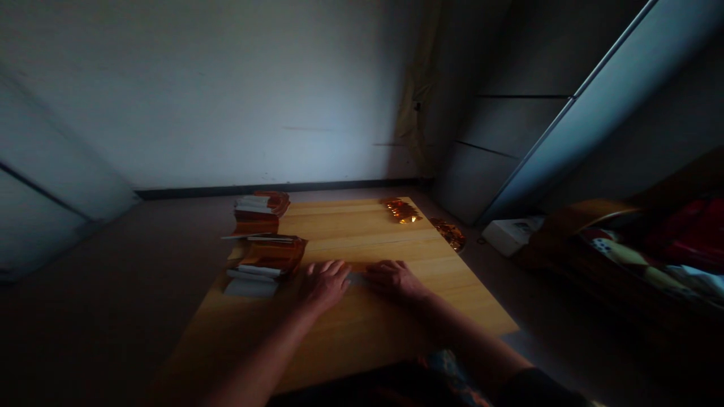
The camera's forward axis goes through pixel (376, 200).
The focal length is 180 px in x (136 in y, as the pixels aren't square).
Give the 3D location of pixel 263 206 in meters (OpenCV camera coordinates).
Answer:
(-0.336, 0.023, 0.530)

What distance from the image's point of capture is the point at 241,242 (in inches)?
19.42

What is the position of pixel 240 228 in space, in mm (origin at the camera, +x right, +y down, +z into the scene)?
(-420, 112, 554)

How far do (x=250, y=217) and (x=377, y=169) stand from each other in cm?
139.8

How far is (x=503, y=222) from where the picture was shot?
124.5 cm

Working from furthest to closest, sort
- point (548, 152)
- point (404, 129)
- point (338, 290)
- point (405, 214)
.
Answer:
point (404, 129) > point (548, 152) > point (405, 214) > point (338, 290)

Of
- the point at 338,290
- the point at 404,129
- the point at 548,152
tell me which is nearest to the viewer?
the point at 338,290

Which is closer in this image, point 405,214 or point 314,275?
point 314,275

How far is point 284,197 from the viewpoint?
63.0 cm

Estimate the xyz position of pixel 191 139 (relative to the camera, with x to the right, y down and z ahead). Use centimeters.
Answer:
(-141.6, -63.1, 136.3)

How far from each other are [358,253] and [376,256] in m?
0.050

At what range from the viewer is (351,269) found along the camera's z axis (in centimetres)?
43.7

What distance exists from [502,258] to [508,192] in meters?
0.547

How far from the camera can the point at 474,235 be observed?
51.54 inches

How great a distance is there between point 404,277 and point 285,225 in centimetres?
41.8

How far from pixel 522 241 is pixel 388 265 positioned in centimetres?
107.1

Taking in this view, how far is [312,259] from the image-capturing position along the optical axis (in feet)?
1.511

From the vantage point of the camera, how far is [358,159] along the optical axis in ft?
5.414

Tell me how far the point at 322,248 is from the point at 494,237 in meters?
1.174

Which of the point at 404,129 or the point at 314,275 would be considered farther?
the point at 404,129

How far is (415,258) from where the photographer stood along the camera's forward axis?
48.4 centimetres

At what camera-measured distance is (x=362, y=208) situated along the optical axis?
2.257 feet

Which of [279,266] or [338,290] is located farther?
[279,266]
